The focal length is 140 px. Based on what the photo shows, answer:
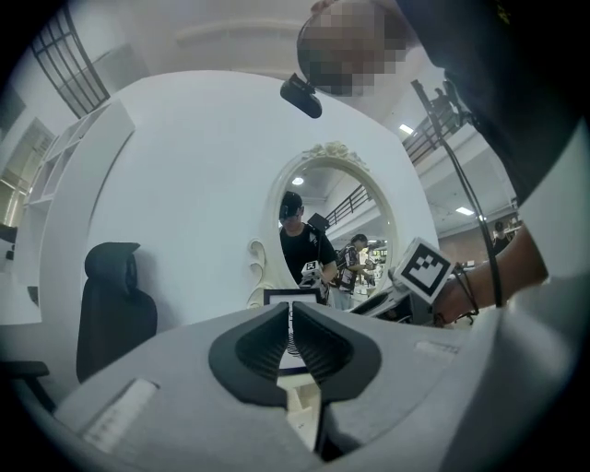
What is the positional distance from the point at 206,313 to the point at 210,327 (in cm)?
41.3

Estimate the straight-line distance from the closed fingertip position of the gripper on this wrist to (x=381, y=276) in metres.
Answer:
0.508

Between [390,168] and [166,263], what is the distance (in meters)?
1.097

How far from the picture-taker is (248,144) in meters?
0.499

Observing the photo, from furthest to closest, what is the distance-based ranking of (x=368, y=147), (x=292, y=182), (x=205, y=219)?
1. (x=368, y=147)
2. (x=292, y=182)
3. (x=205, y=219)

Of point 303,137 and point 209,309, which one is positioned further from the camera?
point 303,137

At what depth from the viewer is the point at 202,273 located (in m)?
0.375

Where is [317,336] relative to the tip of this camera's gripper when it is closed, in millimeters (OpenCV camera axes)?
(6, 9, -36)

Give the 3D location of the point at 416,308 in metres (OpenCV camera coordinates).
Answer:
(0.164, 0.099, 0.139)

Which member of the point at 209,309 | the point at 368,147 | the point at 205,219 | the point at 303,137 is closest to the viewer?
the point at 209,309

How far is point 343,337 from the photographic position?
5.6 centimetres

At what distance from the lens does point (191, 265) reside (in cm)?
37.4

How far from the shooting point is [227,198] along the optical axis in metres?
0.435

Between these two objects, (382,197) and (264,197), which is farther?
(382,197)

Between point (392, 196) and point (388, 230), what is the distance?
162mm

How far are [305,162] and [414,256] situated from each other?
471mm

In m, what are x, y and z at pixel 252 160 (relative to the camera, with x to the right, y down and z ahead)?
(-0.161, -0.284, 0.481)

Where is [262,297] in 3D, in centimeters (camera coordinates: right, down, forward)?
(-8.8, 17.0, 35.7)

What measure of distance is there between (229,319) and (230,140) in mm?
658

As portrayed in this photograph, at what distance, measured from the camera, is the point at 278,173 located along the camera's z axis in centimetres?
46.1

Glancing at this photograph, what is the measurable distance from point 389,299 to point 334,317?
6.49 inches

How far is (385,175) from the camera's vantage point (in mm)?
601

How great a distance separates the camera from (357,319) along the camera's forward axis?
0.073m

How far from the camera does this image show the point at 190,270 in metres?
0.370

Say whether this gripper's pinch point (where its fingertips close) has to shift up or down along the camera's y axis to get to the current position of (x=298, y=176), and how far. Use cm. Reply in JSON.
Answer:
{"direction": "up", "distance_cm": 27.2}

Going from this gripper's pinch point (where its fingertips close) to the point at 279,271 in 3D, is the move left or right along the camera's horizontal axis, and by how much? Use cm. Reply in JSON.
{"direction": "left", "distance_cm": 4.9}

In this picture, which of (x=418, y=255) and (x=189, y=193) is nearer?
(x=418, y=255)
